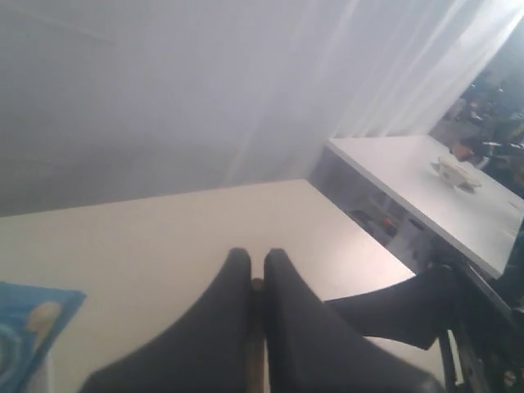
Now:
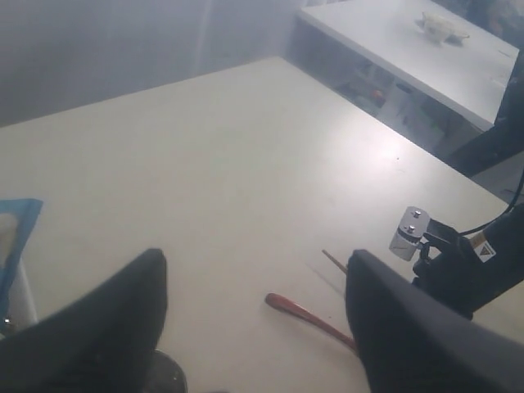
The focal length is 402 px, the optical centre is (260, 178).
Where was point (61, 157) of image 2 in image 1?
[95, 246]
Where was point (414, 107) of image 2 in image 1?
[425, 244]
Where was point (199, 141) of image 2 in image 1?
[221, 248]
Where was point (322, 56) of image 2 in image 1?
[341, 181]
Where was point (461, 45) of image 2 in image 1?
[473, 192]
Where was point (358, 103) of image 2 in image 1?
[370, 230]
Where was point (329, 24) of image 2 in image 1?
[350, 155]
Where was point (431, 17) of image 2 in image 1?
[446, 163]
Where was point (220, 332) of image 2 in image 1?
out of view
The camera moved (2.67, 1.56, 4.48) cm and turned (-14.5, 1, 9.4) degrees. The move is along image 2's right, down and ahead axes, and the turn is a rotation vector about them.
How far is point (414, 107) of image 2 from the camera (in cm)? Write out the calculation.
Same point in image 1: (425, 244)
Lens distortion: small
With the camera's turn undone = (425, 244) rotated by (14.5, -1, -9.4) degrees = (417, 115)
Parallax in y = 115 − 107 = 8 px, too small to triangulate
Estimated depth ≈ 138.1 cm
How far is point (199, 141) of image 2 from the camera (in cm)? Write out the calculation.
Same point in image 1: (221, 248)
Lens distortion: small
With the camera's turn undone = (221, 248) rotated by (14.5, -1, -9.4) degrees = (218, 152)
Parallax in x = 218 − 199 = 19 px
Pixels from centre = 218 − 260 = -42 px
Depth = (focal length × move right − pixels from centre × move ahead) / parallax = (402 × 2.67 − (-42) × 4.48) / 19 = (1073.34 − (-188.16)) / 19 = 1261.5 / 19 = 66.4 cm
